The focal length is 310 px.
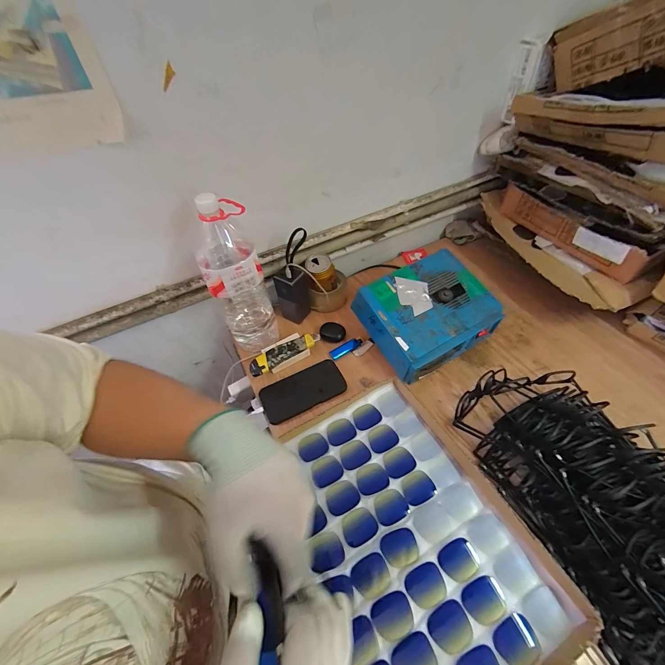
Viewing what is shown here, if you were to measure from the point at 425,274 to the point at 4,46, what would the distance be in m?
0.655

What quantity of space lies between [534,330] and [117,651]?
0.803m

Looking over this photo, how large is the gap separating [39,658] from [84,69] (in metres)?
0.592

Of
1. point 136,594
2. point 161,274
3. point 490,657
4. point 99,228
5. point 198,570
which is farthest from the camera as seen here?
point 161,274

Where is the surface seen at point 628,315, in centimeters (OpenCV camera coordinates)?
(62.4, -3.7, 65.4)

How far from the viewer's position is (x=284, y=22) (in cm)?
40.7

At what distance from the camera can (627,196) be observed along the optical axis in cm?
55.4

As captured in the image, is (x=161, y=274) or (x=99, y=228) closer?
(x=99, y=228)

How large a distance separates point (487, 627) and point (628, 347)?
0.588 meters

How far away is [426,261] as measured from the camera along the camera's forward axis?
2.124 ft

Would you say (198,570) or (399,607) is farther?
(399,607)

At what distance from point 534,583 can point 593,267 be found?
0.608 metres

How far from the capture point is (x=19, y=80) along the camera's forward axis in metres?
0.357

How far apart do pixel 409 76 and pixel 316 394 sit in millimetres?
618

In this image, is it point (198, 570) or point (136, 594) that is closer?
point (136, 594)

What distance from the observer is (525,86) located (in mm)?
664

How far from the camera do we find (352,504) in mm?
470

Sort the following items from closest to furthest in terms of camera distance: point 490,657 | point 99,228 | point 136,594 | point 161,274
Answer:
point 136,594, point 490,657, point 99,228, point 161,274

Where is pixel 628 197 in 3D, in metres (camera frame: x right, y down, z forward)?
(0.529, -0.242, 0.554)

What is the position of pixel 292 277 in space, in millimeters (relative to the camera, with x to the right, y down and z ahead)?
(-83, -114, 644)

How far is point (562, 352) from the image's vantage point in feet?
2.106

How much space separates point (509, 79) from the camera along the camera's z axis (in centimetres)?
67.6

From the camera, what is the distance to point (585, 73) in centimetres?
58.5
